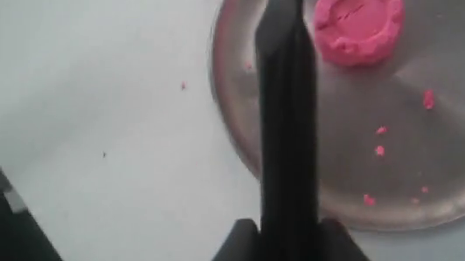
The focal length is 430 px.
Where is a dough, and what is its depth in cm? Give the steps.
Position in the image: (358, 17)
Endpoints: (313, 21), (403, 17)
Span in pixels = sqrt((403 - 313)^2 + (21 - 17)^2) = 90 px
True span: about 6.6 cm
Distance from the camera = focal length * true span / span in pixels = 430 * 6.6 / 90 = 31.5 cm
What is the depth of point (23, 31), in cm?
36.8
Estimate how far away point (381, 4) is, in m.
0.319
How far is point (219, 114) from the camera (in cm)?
32.9
